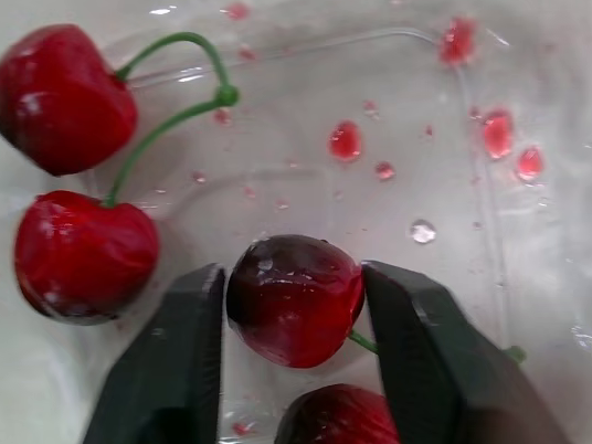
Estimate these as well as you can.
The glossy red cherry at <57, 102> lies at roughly 9.2 centimeters from the camera.
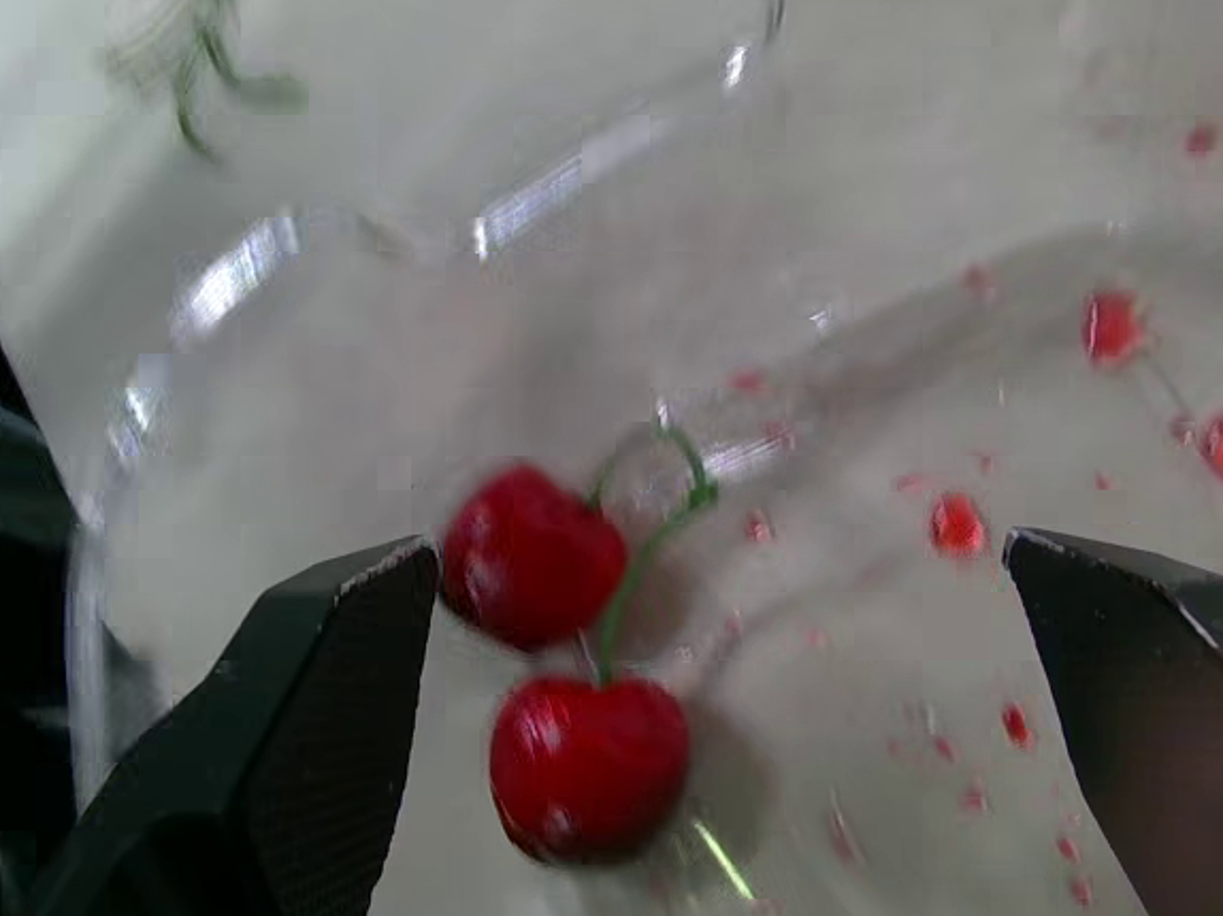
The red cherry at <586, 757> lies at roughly 12.7 centimeters from the camera.
